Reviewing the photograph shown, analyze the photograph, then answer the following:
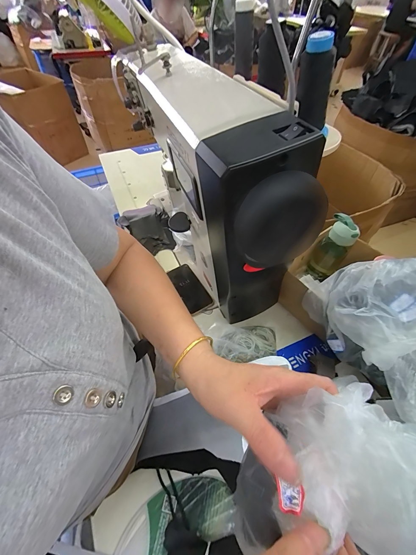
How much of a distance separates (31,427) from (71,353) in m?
0.046

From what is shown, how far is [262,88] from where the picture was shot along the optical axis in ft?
1.161

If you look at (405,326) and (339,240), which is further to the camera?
(339,240)

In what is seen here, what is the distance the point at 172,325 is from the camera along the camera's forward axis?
280mm

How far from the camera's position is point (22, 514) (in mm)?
137

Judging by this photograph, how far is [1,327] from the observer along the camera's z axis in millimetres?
150

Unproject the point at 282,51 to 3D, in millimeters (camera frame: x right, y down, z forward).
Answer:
(84, -253, 280)

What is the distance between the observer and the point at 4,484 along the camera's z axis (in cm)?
13.7

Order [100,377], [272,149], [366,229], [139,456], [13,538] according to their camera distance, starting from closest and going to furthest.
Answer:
[13,538] < [100,377] < [272,149] < [139,456] < [366,229]

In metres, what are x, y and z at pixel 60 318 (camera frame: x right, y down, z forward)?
(-0.104, 0.029, 0.175)

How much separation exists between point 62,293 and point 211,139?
229mm

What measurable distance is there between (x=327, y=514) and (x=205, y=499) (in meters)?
0.311

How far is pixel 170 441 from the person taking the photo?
0.403m

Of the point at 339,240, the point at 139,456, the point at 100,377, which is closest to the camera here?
the point at 100,377

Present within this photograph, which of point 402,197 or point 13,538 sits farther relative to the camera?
point 402,197

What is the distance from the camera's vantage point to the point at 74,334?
0.590ft

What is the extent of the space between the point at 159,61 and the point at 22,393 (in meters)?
0.498

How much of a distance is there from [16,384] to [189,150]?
29.8cm

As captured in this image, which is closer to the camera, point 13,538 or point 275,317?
point 13,538

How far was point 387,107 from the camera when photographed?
163.9cm

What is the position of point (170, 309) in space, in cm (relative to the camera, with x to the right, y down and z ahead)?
(-4.5, 3.8, 29.4)

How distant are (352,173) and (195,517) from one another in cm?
154.0

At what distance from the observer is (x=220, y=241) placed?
0.404 metres
